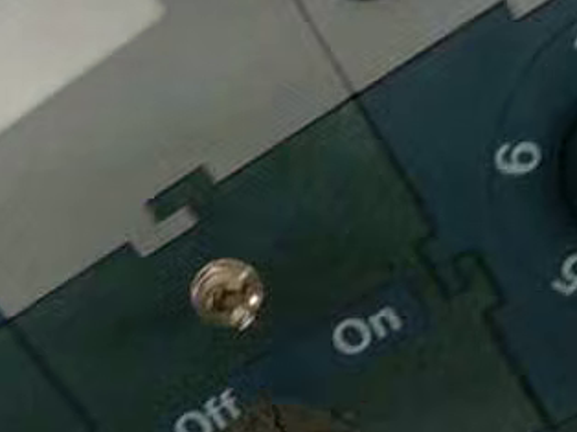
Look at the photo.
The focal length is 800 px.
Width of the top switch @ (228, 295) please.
It measures about 1.8 cm.
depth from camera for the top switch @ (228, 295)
Depth: 19.6 cm.
